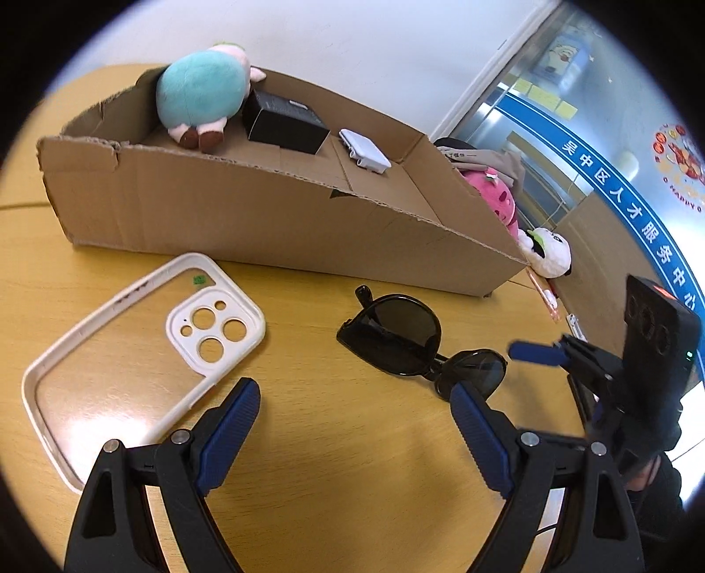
pixel column 151, row 427 camera depth (inches) = 3.6
pixel column 323, row 434 / pixel column 151, row 427 distance (inches) = 3.7
distance camera to pixel column 185, row 433 (inches) = 2.7
pixel column 273, row 491 camera distance (inches) = 4.2
pixel column 323, row 434 range from camera (inches) = 5.4
range pixel column 543, row 276 to pixel column 272, row 208 (inches) = 29.3
pixel column 273, row 491 / pixel column 185, row 433 distance (inches) = 2.6
